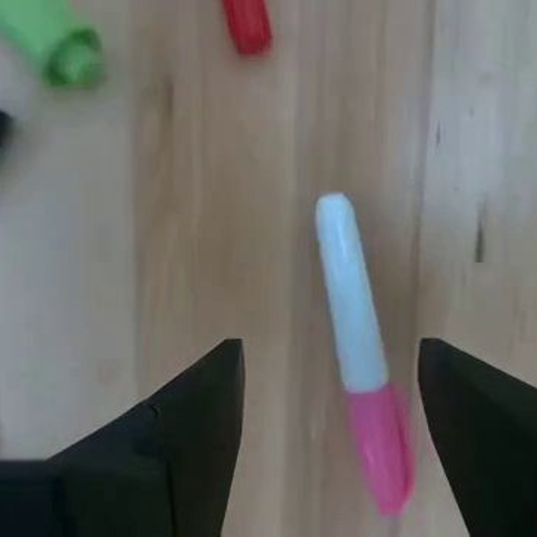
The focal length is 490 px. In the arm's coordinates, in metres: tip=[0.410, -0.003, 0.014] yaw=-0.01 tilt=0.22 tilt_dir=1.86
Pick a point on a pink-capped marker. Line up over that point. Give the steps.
Pink-capped marker: pixel (357, 358)
Where the gripper would land: (329, 335)
Gap right in the picture ≈ 0.007 m
Gap up in the picture ≈ -0.005 m
Picture right, in the arm's axes = (cos(yaw), sin(yaw)) = (cos(-0.01), sin(-0.01)) = (1.000, -0.010)
Picture up, in the arm's axes = (-sin(yaw), cos(yaw)) = (0.010, 1.000)
Move = gap right × picture right + gap up × picture up = 0.007 × (1.000, -0.010) + (-0.005) × (0.010, 1.000) = (0.007, -0.005) m
New position = tip + move = (0.410, -0.003) + (0.007, -0.005) = (0.417, -0.008) m
Length of the move = √(0.007² + (-0.005)²) = 0.009 m
Lined up before moving (within 0.02 m)? 0.009 < 0.02, so yes
